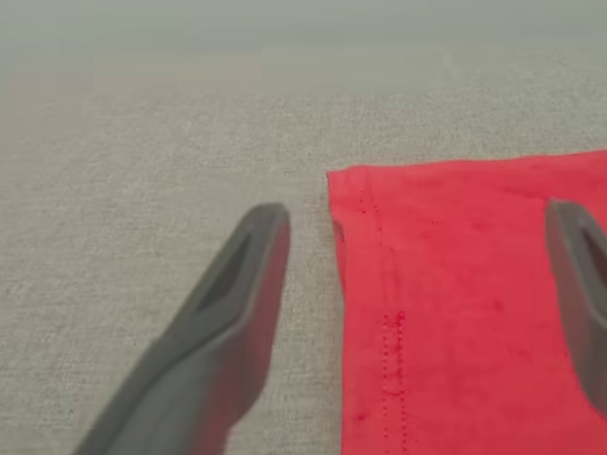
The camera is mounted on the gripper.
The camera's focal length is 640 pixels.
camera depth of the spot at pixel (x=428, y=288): 20.9 centimetres
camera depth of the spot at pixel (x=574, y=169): 24.5 centimetres
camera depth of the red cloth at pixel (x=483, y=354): 18.6 centimetres
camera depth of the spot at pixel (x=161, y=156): 30.8 centimetres
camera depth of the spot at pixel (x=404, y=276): 21.5 centimetres
